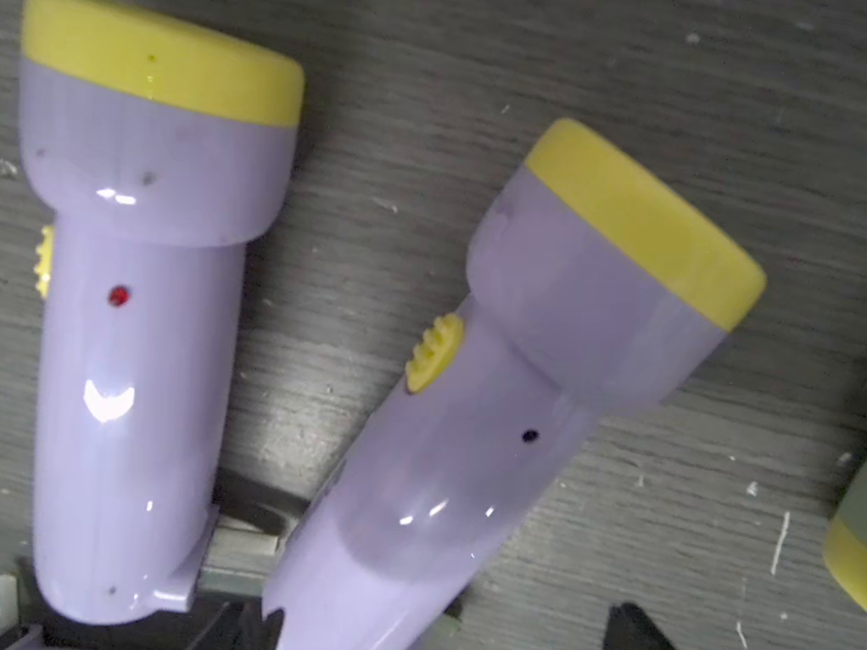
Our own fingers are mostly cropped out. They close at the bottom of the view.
Cam view up-or-down from the gripper's centerline for the purple flashlight at pixel (134,337)	Up
the purple flashlight at pixel (134,337) L/R of the gripper	Left
fingertips to the purple flashlight at pixel (134,337) along approach axis	2.6 centimeters
